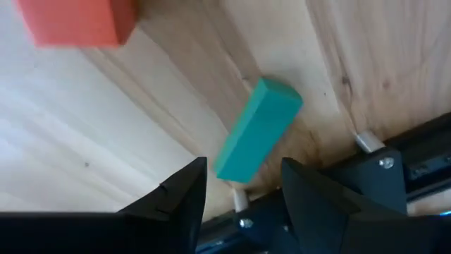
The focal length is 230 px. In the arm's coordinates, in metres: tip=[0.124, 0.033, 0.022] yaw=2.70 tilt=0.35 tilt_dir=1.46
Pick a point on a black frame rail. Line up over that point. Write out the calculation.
Black frame rail: at (394, 176)
Going straight down, the gripper lands at: (238, 130)
Gap right in the picture ≈ 0.111 m
Gap up in the picture ≈ -0.043 m
Picture right, in the arm's axes = (cos(yaw), sin(yaw)) = (cos(2.70), sin(2.70)) = (-0.904, 0.427)
Picture up, in the arm's axes = (-sin(yaw), cos(yaw)) = (-0.427, -0.904)
Move = gap right × picture right + gap up × picture up = 0.111 × (-0.904, 0.427) + (-0.043) × (-0.427, -0.904) = (-0.082, 0.086) m
Target = tip + move = (0.124, 0.033) + (-0.082, 0.086) = (0.042, 0.119) m
Distance to move = √((-0.082)² + 0.086²) = 0.119 m
Lined up to begin with (within 0.02 m)? 0.119 ≥ 0.02, so no
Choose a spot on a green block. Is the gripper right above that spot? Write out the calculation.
Green block: at (256, 130)
Going straight down, the gripper lands at: (238, 130)
Gap right in the picture ≈ 0.010 m
Gap up in the picture ≈ 0.002 m
Picture right, in the arm's axes = (cos(yaw), sin(yaw)) = (cos(2.70), sin(2.70)) = (-0.904, 0.427)
Picture up, in the arm's axes = (-sin(yaw), cos(yaw)) = (-0.427, -0.904)
Move = gap right × picture right + gap up × picture up = 0.010 × (-0.904, 0.427) + 0.002 × (-0.427, -0.904) = (-0.010, 0.002) m
Target = tip + move = (0.124, 0.033) + (-0.010, 0.002) = (0.114, 0.035) m
Distance to move = √((-0.010)² + 0.002²) = 0.010 m
Lined up (within 0.02 m)? 0.010 < 0.02, so yes
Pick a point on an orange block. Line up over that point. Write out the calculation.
Orange block: at (73, 20)
Going straight down, the gripper lands at: (238, 130)
Gap right in the picture ≈ -0.056 m
Gap up in the picture ≈ 0.067 m
Picture right, in the arm's axes = (cos(yaw), sin(yaw)) = (cos(2.70), sin(2.70)) = (-0.904, 0.427)
Picture up, in the arm's axes = (-sin(yaw), cos(yaw)) = (-0.427, -0.904)
Move = gap right × picture right + gap up × picture up = -0.056 × (-0.904, 0.427) + 0.067 × (-0.427, -0.904) = (0.022, -0.084) m
Target = tip + move = (0.124, 0.033) + (0.022, -0.084) = (0.146, -0.051) m
Distance to move = √(0.022² + (-0.084)²) = 0.087 m
Lined up to begin with (within 0.02 m)? 0.087 ≥ 0.02, so no
